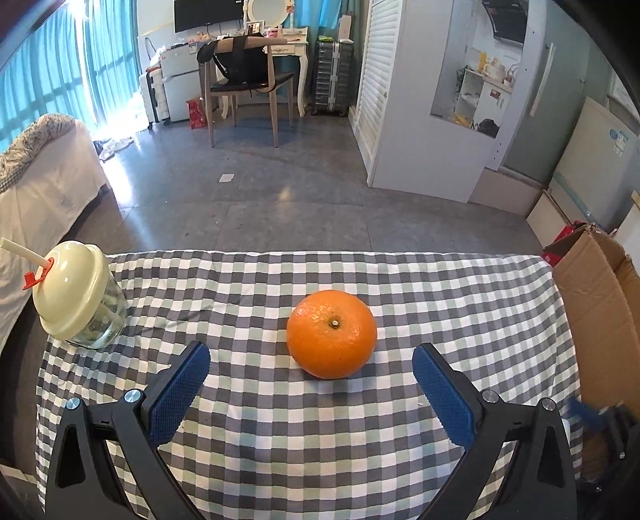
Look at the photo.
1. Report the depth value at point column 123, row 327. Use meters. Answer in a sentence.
Looking through the camera, point column 123, row 327 is about 0.162 m away.
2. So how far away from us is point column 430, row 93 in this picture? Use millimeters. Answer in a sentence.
Point column 430, row 93 appears at a camera distance of 726 mm.
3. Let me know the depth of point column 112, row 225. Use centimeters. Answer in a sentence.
The camera sees point column 112, row 225 at a depth of 97.9 cm.
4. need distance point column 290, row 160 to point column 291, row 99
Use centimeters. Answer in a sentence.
From point column 290, row 160 to point column 291, row 99 it is 87.6 cm.
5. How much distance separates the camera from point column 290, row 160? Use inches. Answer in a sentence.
The range from the camera to point column 290, row 160 is 50.9 in.
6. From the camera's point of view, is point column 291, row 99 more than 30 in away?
Yes
